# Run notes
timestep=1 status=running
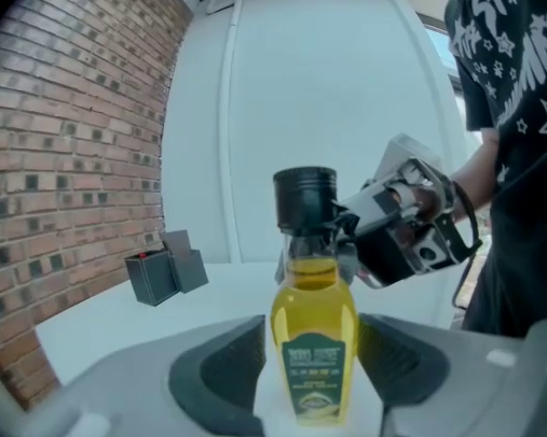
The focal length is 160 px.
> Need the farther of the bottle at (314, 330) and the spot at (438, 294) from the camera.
The spot at (438, 294).
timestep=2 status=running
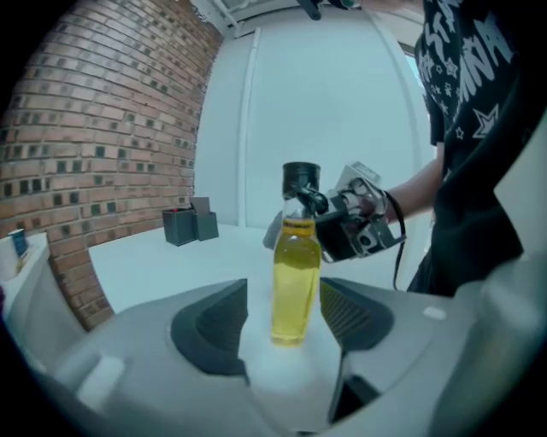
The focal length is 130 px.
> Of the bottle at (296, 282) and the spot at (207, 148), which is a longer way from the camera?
The spot at (207, 148).
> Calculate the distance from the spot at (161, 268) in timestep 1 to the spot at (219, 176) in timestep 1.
Roughly 41.7 cm.
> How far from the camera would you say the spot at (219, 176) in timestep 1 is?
Roughly 66.0 cm.
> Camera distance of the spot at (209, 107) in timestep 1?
Roughly 66.8 cm.
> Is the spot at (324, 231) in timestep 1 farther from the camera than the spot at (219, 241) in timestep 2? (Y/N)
N.
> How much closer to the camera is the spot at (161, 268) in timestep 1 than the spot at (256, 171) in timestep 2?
27.7 cm.
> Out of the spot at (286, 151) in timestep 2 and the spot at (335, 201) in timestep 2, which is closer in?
The spot at (335, 201) in timestep 2.
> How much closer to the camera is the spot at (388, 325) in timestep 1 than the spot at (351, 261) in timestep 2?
27.3 cm.
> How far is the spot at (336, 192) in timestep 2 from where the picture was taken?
Roughly 16.1 cm.
